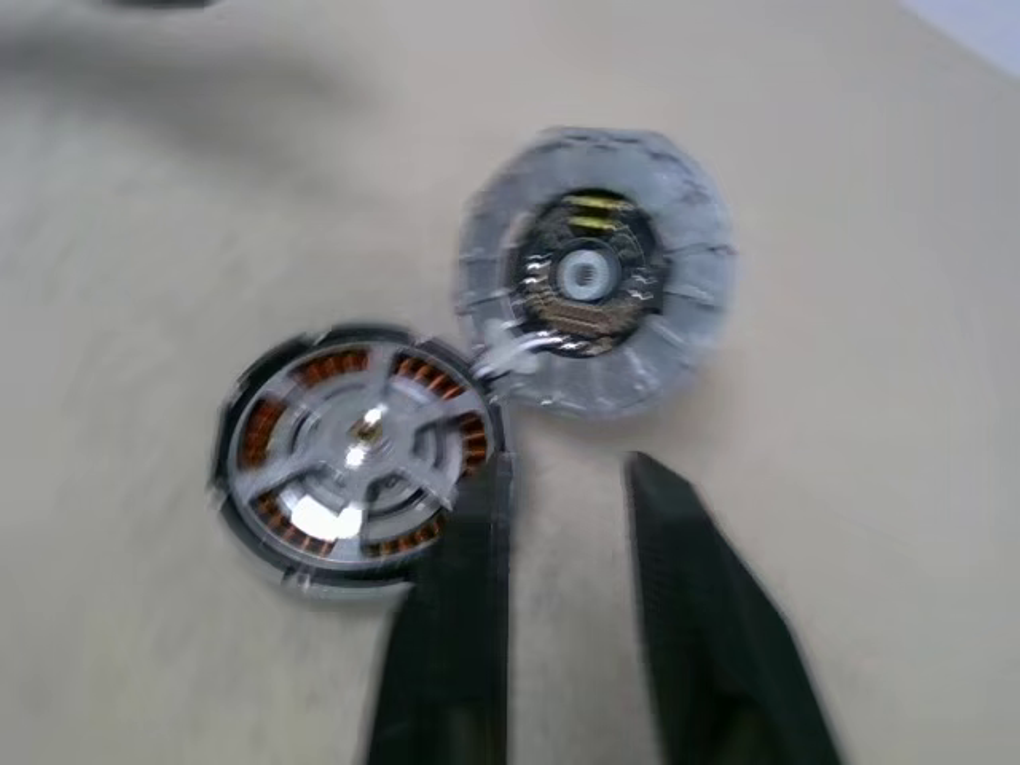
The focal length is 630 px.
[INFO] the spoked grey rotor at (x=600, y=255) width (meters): 0.071
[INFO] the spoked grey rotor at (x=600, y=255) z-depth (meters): 0.163
